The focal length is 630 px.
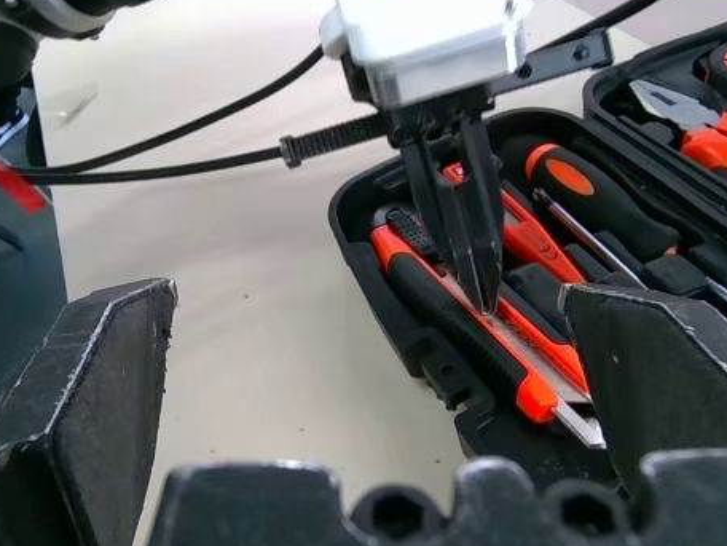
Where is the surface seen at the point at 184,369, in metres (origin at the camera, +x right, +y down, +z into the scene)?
(-0.081, 0.044, 0.280)

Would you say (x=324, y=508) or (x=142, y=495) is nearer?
(x=324, y=508)

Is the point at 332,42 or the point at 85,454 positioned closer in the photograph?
the point at 85,454

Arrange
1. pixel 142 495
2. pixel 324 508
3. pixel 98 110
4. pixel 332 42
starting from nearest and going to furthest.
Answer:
pixel 324 508 → pixel 142 495 → pixel 332 42 → pixel 98 110

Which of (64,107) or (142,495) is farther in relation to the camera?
(64,107)

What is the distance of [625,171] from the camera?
0.973 feet

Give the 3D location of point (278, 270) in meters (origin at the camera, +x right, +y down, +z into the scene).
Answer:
(-0.043, -0.001, 0.316)

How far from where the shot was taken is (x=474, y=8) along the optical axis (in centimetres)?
16.2

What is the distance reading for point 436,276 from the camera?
0.863 ft

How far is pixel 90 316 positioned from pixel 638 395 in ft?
0.228

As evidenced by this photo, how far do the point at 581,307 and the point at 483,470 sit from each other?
0.052 m

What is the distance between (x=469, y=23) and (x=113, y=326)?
127mm

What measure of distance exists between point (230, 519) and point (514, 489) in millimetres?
24

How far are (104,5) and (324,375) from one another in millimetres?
182

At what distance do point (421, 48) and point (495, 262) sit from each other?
0.096 metres

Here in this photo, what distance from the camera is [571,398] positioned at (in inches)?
8.55

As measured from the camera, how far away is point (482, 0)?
0.531 feet

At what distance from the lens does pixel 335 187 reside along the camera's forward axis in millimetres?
354

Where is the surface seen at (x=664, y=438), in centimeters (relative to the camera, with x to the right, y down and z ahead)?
(3.6, 2.0, 7.7)

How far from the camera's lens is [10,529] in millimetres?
56

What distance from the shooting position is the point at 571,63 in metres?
0.234

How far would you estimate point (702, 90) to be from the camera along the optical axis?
1.094 ft

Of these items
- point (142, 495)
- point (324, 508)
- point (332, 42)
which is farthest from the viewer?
point (332, 42)
